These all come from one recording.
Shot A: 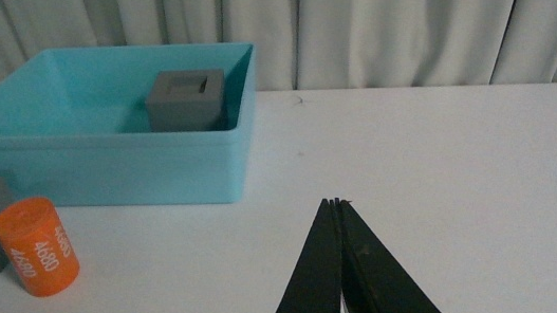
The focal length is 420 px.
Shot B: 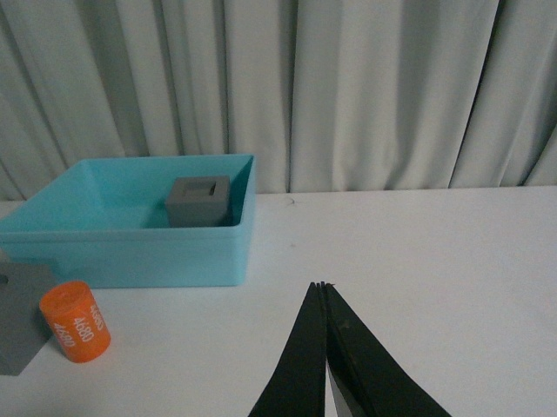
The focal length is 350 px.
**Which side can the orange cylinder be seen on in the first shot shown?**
Left.

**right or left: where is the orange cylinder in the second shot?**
Left.

